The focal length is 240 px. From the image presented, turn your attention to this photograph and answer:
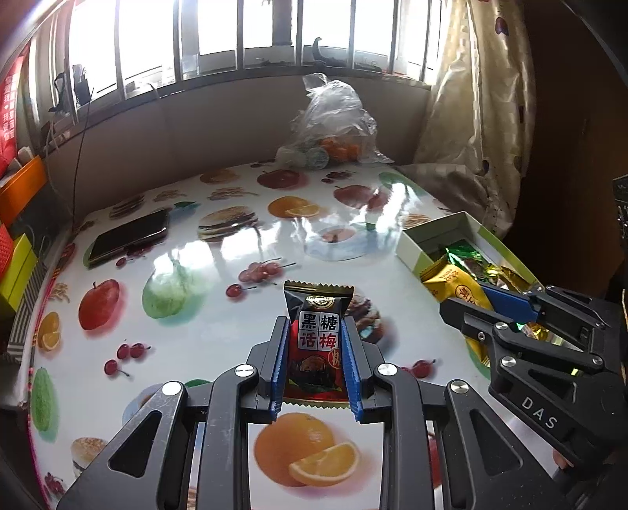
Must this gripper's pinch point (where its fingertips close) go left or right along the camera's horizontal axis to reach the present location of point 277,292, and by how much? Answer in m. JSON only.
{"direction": "left", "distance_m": 0.037}

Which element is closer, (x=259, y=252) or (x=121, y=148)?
(x=259, y=252)

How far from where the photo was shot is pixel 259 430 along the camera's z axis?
0.512ft

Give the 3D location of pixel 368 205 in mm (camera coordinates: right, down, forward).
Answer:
(91, -95, 380)

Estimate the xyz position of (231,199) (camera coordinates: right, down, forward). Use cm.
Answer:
(-13.9, -11.1, 38.9)

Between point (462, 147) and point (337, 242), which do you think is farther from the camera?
point (462, 147)

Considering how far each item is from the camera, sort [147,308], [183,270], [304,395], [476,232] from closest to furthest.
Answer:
[304,395]
[147,308]
[183,270]
[476,232]

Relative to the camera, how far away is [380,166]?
501 millimetres

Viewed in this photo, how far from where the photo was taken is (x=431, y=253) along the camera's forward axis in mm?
299

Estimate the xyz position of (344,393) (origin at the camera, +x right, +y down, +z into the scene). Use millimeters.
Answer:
(15, 61, 101)

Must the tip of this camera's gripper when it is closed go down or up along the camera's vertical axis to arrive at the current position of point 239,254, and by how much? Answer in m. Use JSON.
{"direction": "up", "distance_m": 0.046}

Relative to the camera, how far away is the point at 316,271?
0.278 m

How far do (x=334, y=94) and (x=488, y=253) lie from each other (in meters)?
0.383

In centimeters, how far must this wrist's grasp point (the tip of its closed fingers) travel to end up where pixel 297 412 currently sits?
9.5

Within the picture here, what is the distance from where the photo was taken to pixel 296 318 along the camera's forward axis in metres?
0.116

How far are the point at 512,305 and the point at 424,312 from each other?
126 millimetres

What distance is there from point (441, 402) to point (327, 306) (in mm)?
72

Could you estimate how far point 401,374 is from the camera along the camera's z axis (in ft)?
0.246

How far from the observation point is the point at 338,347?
0.358 ft

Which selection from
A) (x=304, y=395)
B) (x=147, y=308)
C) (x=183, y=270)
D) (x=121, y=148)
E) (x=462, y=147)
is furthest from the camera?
(x=462, y=147)

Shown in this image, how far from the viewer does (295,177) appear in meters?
0.450

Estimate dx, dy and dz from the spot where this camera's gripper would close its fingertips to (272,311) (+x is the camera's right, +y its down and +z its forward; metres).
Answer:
(-0.040, 0.014, 0.108)

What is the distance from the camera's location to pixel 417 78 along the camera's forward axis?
0.554 m

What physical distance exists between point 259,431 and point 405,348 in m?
0.152

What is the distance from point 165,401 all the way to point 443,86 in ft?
2.838

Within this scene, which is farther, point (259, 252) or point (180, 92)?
point (180, 92)

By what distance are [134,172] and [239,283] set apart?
41.8 centimetres
